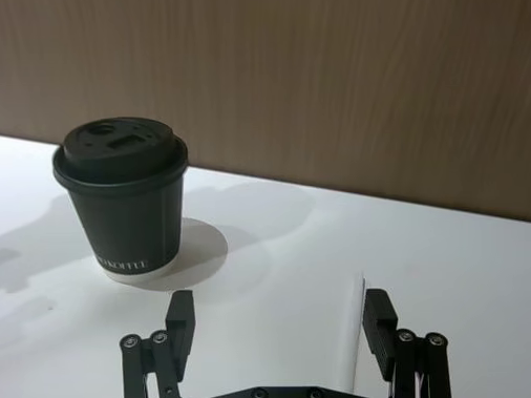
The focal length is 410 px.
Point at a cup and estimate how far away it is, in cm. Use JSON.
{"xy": [120, 166], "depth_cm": 25.0}
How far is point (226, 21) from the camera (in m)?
0.374
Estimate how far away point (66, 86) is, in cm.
46.1
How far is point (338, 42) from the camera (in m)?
0.357
